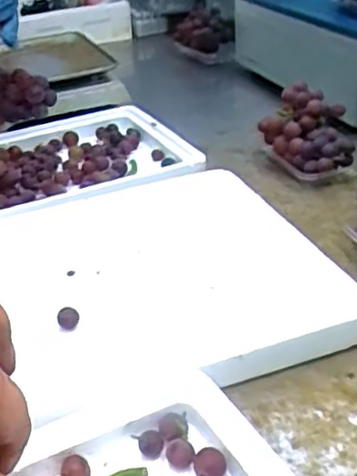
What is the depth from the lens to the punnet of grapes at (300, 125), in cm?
94.6
